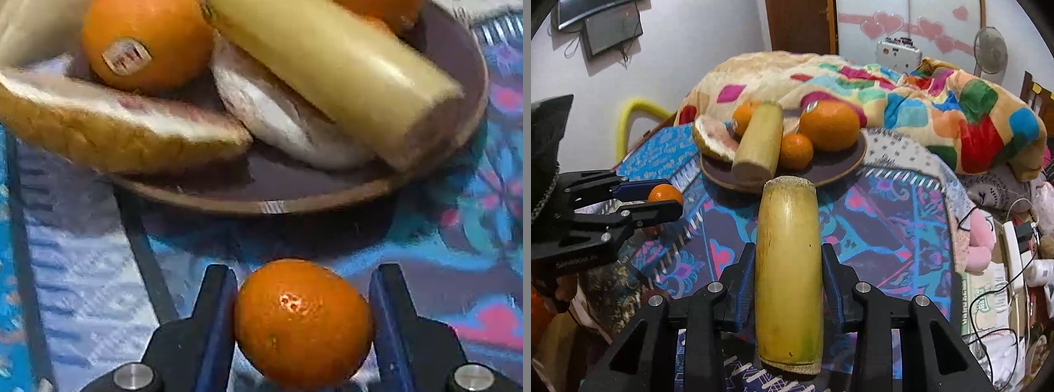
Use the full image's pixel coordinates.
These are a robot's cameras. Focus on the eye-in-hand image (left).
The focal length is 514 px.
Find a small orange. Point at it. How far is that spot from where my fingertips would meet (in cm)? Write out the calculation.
Where the fingertips would meet: at (305, 285), depth ≈ 13.1 cm
Small orange: at (304, 324), depth ≈ 10.1 cm
Ahead = object depth - fingertip depth = 10.1 - 13.1 = -3.0 cm
Right of the fingertips ≈ 0.0 cm
Down from the fingertips ≈ 0.1 cm
Straight-line distance = √(ahead² + right² + down²) = √((-3.0)² + 0.0² + 0.1²) = 3.0 cm
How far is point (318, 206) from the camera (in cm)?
16.0
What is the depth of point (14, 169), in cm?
19.9
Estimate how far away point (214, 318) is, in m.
0.096
